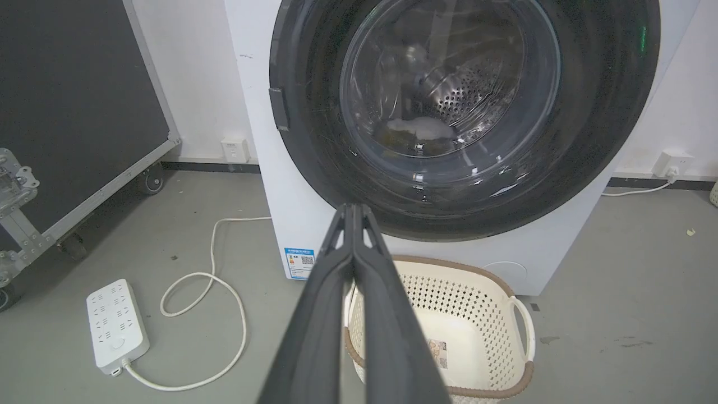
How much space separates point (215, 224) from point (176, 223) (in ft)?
0.496

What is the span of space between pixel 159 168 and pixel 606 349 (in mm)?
1512

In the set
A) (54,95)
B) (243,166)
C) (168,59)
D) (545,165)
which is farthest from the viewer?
(243,166)

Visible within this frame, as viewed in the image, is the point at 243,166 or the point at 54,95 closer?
the point at 54,95

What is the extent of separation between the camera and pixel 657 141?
93.4 cm

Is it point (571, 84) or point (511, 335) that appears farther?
point (511, 335)

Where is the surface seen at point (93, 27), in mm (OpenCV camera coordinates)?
(-743, -474, 730)

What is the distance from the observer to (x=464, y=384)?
1.691 ft

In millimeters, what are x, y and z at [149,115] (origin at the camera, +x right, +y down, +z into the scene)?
(-758, -293, 985)

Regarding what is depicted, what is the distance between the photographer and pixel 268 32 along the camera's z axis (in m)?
0.375

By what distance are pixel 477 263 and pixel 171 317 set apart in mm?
727

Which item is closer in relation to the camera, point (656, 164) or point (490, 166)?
point (490, 166)

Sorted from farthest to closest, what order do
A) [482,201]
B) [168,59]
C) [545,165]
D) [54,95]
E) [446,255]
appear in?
[168,59], [54,95], [446,255], [482,201], [545,165]

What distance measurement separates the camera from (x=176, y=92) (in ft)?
3.406

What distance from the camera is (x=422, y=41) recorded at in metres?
0.387

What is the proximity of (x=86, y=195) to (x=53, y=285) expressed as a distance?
270 millimetres

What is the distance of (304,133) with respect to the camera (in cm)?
42.6

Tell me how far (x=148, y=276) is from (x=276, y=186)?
1.789ft

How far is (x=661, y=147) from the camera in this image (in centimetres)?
94.7

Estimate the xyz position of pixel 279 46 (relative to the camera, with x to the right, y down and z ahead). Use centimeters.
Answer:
(-10.3, -19.9, 36.3)

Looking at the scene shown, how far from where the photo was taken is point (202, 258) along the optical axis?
2.654 ft

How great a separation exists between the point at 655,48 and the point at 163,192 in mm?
1408

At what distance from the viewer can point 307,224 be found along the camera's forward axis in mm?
579
